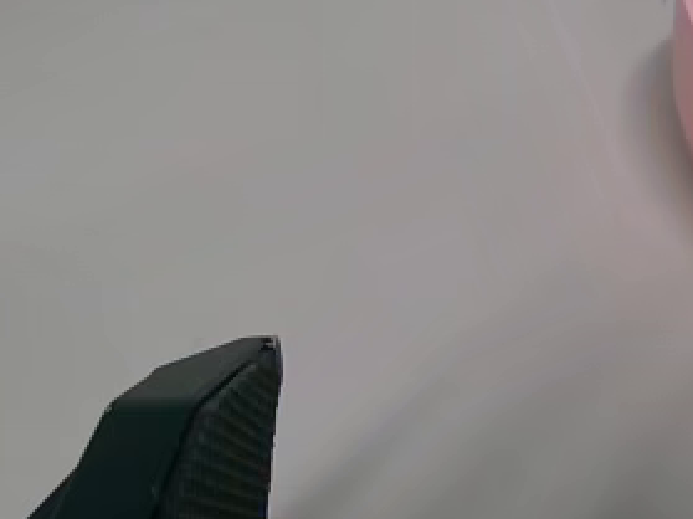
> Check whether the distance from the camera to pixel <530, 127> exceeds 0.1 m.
yes
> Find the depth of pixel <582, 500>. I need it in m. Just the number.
0.18
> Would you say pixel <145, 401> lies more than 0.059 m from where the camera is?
yes
